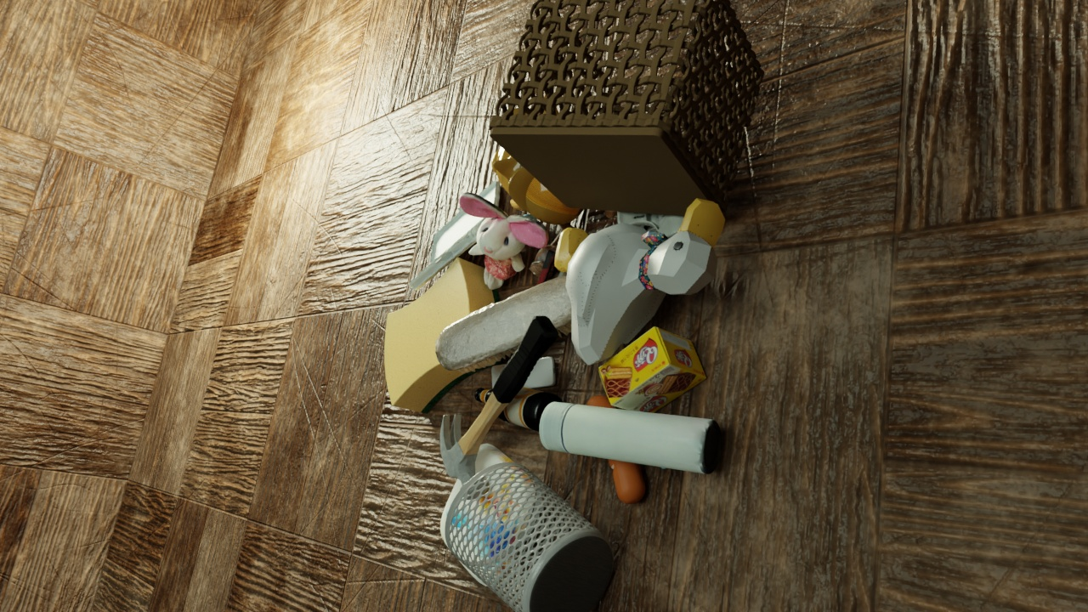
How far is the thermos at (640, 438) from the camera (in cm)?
98.7
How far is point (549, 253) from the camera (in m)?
1.244
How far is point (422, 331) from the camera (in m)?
1.359
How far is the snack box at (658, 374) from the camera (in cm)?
101.2
